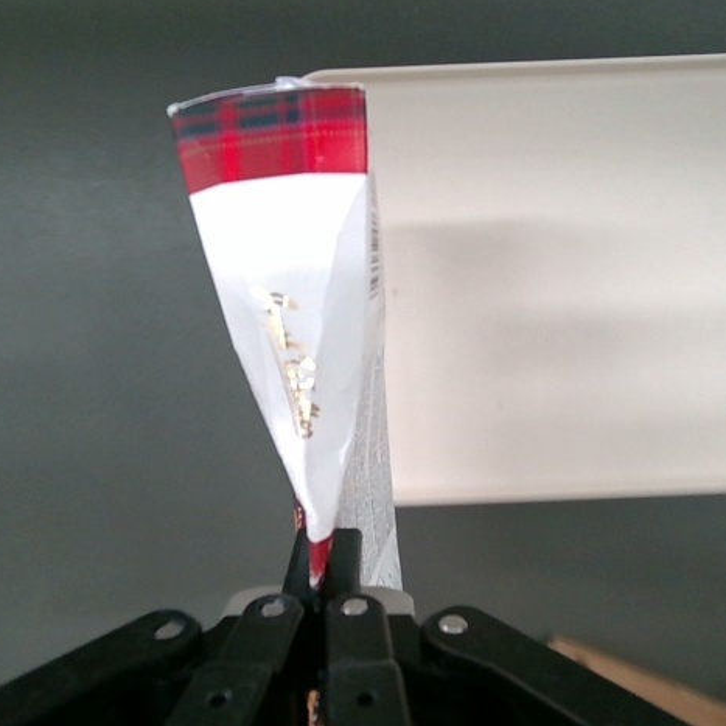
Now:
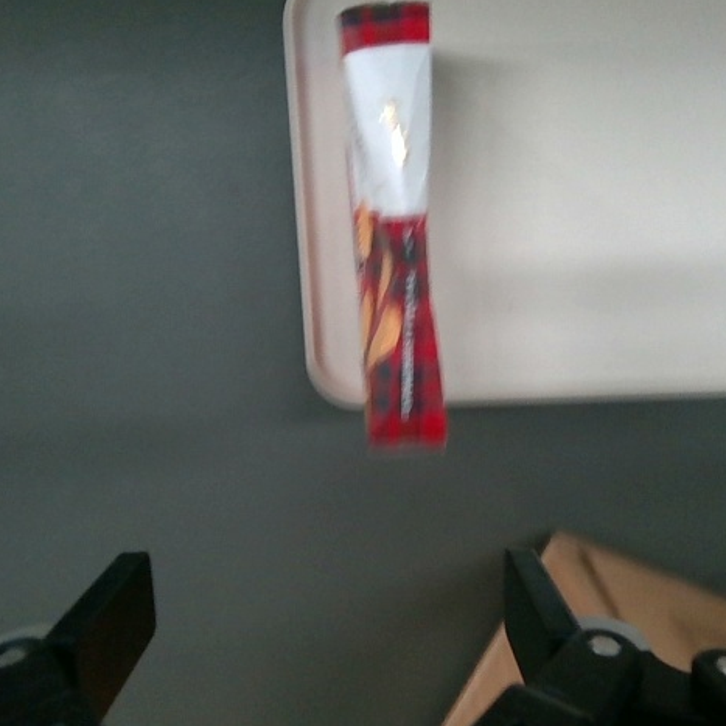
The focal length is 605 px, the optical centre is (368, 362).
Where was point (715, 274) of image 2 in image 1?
[706, 370]
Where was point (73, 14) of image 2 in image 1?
[67, 122]
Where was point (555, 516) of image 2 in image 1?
[553, 619]
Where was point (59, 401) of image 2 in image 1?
[37, 499]
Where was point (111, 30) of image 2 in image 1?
[102, 136]
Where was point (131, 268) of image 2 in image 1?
[115, 364]
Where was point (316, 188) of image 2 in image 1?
hidden
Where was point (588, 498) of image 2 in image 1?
[586, 599]
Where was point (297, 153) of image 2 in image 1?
hidden
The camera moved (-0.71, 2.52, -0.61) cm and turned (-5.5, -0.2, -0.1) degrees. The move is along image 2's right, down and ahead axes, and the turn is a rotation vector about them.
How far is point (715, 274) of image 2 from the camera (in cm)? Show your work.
Same point in image 1: (706, 370)
Lens distortion: small
Corrected for the turn = (706, 370) rotated by (5.5, 0.2, 0.1) degrees = (710, 312)
Disparity in y = 312 - 274 = 38 px
Pixels from centre = 312 - 362 = -50 px
Depth = (focal length * move down - pixels from centre * move ahead) / disparity = (605 * 2.52 - (-50) * (-0.61)) / 38 = (1524.6 - 30.5) / 38 = 1494.1 / 38 = 39.3 cm
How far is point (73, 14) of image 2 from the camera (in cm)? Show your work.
Same point in image 1: (67, 122)
Lens distortion: small
Corrected for the turn = (67, 122) rotated by (5.5, 0.2, 0.1) degrees = (57, 52)
Disparity in y = 52 - 14 = 38 px
Pixels from centre = 52 - 362 = -310 px
Depth = (focal length * move down - pixels from centre * move ahead) / disparity = (605 * 2.52 - (-310) * (-0.61)) / 38 = (1524.6 - 189.1) / 38 = 1335.5 / 38 = 35.1 cm
